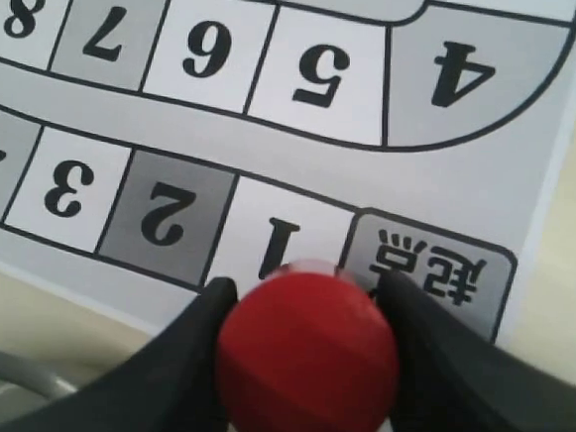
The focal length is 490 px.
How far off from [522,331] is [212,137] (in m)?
0.126

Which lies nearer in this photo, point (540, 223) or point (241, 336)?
point (241, 336)

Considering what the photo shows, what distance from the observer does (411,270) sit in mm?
164

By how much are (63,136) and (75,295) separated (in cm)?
6.7

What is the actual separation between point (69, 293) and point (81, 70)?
0.093 meters

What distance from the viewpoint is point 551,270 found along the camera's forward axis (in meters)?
0.154

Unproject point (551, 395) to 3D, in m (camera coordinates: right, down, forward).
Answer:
(0.034, 0.023, 0.064)

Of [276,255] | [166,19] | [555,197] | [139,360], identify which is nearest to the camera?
[139,360]

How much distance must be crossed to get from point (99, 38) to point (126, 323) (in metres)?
0.119

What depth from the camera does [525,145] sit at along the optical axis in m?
0.159

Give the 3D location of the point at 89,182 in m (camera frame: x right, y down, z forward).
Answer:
(-0.081, -0.014, 0.200)

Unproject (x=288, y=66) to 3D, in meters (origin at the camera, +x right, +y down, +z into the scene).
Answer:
(0.000, -0.056, 0.183)

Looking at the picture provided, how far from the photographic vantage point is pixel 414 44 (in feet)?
0.563

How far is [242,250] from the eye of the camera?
7.12 inches

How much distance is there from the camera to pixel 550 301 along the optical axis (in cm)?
15.3

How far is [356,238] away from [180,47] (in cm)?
10.4

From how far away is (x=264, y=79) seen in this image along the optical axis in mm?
185

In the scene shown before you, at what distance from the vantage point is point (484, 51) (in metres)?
0.165

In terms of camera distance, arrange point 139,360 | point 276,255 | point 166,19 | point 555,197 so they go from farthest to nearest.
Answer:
point 166,19
point 276,255
point 555,197
point 139,360

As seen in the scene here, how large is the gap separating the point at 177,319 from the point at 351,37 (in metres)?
0.127

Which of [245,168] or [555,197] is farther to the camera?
[245,168]

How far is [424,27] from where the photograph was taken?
171mm

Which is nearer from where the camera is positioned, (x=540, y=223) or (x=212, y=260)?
(x=540, y=223)
